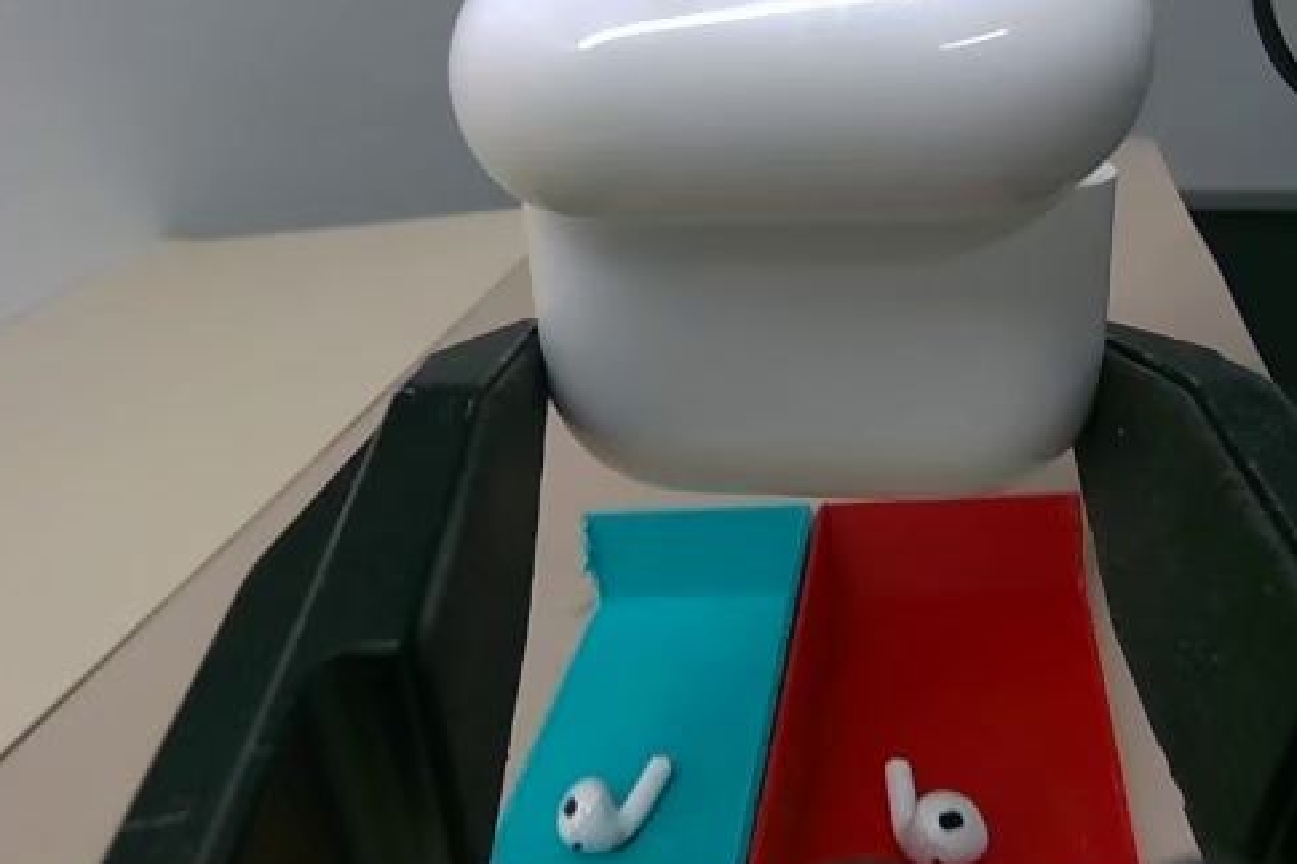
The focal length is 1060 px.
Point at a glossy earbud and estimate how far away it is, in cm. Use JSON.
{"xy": [937, 830], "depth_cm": 21.6}
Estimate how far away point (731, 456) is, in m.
0.093
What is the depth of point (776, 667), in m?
0.265
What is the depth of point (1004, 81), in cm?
7.0
